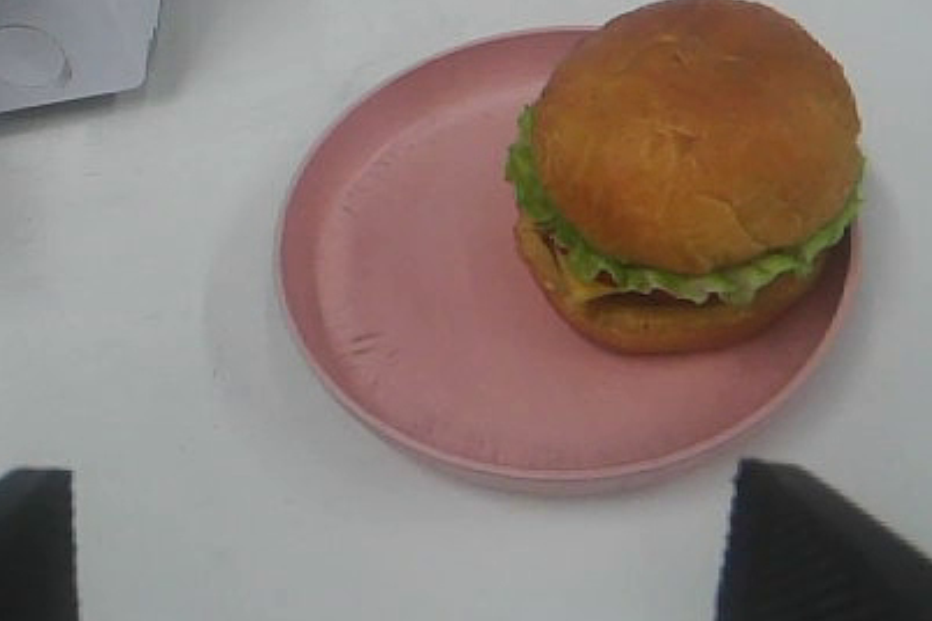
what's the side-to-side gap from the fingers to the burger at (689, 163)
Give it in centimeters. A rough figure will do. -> 9cm to the right or so.
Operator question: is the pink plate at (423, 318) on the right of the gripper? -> Yes.
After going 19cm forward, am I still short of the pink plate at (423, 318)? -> Yes.
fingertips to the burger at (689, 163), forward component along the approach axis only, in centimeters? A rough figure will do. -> About 23cm along the axis.
